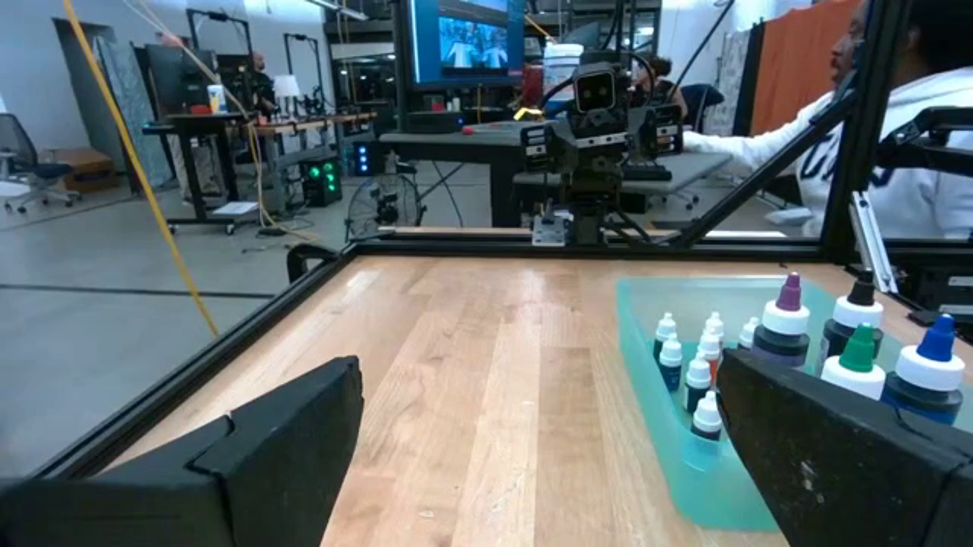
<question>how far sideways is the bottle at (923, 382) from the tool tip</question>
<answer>22.5 centimeters right.</answer>
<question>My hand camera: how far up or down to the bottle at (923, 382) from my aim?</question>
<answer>8.8 centimeters down.</answer>
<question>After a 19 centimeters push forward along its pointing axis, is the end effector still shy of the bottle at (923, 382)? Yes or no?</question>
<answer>No.</answer>
